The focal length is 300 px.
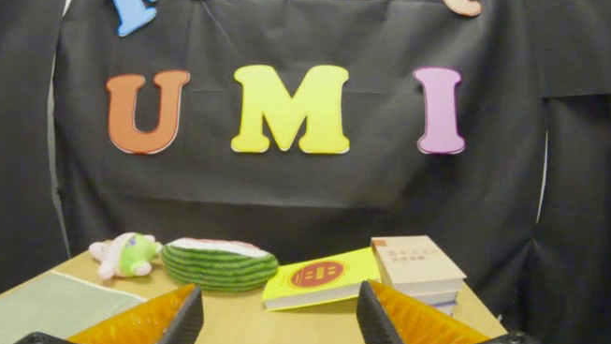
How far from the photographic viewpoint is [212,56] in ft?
2.745

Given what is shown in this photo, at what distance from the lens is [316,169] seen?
2.847 feet

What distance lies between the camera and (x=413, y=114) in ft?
2.728

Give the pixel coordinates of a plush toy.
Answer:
(127, 254)

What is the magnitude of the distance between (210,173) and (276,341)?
579mm

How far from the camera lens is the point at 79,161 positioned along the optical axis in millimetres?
848

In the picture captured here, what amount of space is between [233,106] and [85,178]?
0.623 metres

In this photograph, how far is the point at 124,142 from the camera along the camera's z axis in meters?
0.858

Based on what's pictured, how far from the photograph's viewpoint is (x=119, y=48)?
0.823m

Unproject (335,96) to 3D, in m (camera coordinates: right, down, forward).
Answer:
(0.089, -0.250, 0.846)

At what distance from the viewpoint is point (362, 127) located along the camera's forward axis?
0.850 m

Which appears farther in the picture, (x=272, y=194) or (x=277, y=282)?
(x=272, y=194)

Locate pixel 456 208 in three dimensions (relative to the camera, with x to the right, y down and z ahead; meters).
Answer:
(0.480, 0.133, 0.867)

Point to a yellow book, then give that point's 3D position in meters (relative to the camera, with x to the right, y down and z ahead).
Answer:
[322,277], at (0.041, 0.276, 0.650)

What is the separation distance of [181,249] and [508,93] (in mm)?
1071

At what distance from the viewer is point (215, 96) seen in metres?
0.850

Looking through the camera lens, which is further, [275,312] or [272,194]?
[272,194]

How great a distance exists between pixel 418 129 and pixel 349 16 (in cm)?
44.9

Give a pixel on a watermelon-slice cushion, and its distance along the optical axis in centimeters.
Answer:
[221, 263], 62.3 centimeters
